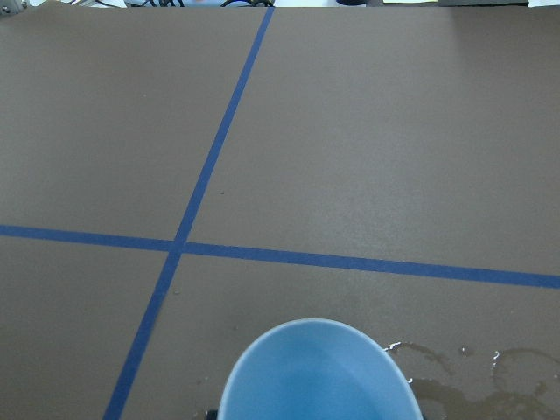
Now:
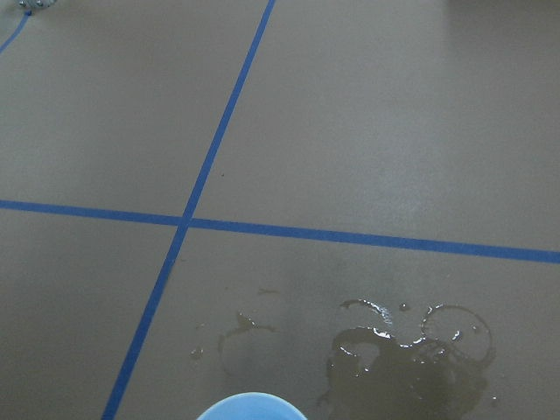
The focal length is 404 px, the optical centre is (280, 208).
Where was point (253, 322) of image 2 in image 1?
hidden
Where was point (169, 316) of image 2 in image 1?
[159, 369]
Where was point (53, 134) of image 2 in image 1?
[12, 144]
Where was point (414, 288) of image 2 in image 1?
[473, 327]
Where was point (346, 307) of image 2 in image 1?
[394, 353]
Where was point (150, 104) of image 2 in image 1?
[133, 114]
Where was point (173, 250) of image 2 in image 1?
[163, 282]
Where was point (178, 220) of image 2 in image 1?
[169, 244]
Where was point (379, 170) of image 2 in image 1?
[408, 189]
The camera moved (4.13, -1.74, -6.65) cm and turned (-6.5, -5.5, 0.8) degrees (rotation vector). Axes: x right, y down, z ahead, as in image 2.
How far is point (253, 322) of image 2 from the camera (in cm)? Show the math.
In image 1: hidden, so can't triangulate
Depth ~ 31.2 cm
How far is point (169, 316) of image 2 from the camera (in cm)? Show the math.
In image 1: (159, 369)
Lens distortion: small
With the camera's turn undone = (159, 369) rotated by (6.5, 5.5, -0.8) degrees = (206, 316)
Disparity in x = 206 - 169 = 37 px
Pixels from centre = 206 - 280 = -74 px
Depth = (focal length * move right - pixels from centre * move ahead) / disparity = (404 * 4.13 - (-74) * (-6.65)) / 37 = (1668.52 - 492.1) / 37 = 1176.42 / 37 = 31.8 cm
